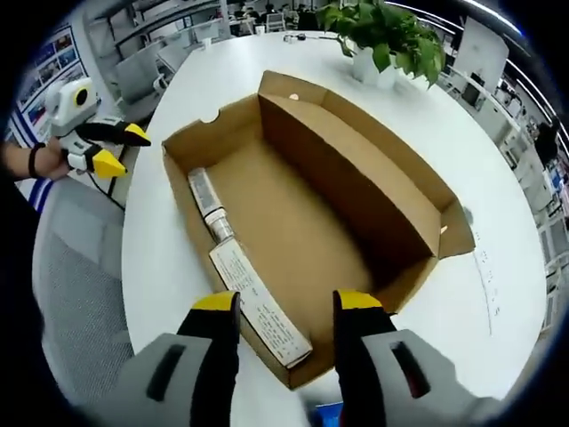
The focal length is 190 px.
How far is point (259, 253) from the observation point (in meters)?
0.21

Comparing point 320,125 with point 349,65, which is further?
point 349,65

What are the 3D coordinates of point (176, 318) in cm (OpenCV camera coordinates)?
(-13.7, 13.7, 17.7)

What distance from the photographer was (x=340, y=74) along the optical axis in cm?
45.3

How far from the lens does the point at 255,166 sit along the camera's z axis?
27.4 centimetres

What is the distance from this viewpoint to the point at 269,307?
0.13m

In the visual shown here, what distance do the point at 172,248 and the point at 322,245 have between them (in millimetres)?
200

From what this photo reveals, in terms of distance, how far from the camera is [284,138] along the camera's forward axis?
0.796 feet

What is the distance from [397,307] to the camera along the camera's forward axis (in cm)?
10.2

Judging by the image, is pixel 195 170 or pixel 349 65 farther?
pixel 349 65

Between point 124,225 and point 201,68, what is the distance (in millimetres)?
708

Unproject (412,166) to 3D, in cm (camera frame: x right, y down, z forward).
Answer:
(19.2, -6.6, 23.2)

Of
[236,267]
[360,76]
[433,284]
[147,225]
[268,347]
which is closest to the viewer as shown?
[268,347]

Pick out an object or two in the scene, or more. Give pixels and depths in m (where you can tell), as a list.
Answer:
- open shoe box (302, 223): 0.230 m
- potted plant (381, 40)
- white desk (178, 258): 0.215 m

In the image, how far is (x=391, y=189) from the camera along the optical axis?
16.4cm

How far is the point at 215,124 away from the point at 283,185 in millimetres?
128

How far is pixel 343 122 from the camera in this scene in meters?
0.29

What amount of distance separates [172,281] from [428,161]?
18.56 inches
